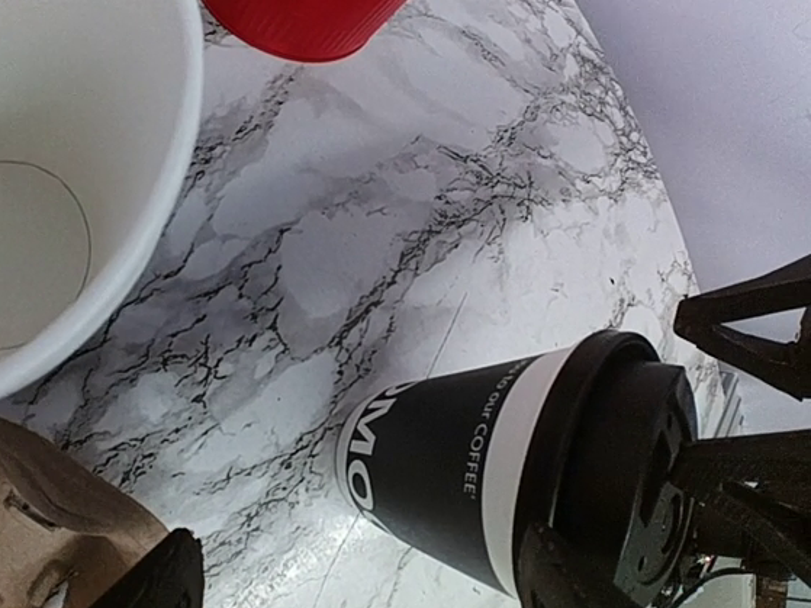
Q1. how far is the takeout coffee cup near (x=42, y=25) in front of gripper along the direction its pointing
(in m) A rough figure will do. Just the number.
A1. 0.03

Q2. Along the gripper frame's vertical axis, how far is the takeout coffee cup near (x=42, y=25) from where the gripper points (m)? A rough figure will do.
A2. up by 0.11

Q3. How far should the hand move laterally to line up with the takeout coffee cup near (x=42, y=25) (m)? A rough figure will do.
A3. left by 0.07

